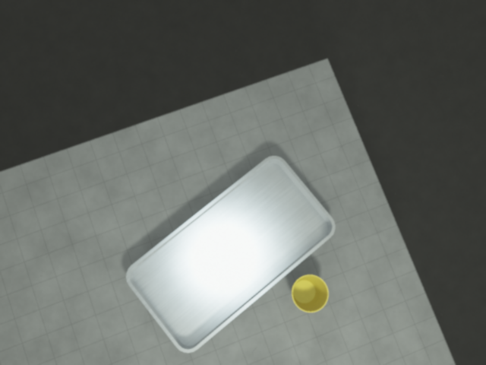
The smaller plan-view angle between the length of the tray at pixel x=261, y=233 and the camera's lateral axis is 39°.
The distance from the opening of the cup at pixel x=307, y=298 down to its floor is 5 cm.
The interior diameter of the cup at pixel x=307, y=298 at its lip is 5 cm.
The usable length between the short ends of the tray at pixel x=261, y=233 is 31 cm.
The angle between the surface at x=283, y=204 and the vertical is 90°.
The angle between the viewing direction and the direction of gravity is 9°.
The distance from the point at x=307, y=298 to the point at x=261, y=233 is 13 cm.
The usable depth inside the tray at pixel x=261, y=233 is 3 cm.
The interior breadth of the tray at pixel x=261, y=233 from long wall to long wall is 16 cm.
